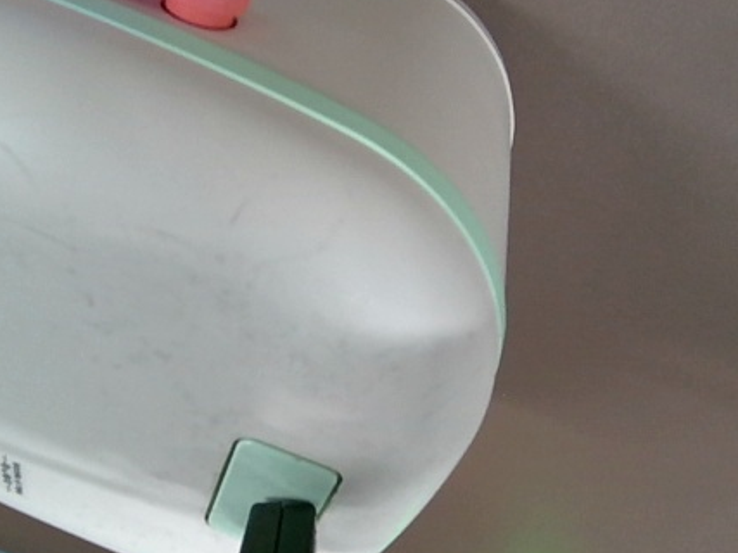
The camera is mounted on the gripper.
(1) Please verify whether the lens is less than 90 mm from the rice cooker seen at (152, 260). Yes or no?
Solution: no
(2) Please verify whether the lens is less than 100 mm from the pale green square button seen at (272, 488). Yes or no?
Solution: no
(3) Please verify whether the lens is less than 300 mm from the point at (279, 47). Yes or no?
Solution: yes
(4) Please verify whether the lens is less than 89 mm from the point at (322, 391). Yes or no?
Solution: no
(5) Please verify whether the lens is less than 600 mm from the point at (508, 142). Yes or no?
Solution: yes
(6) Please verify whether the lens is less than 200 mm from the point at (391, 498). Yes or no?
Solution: yes
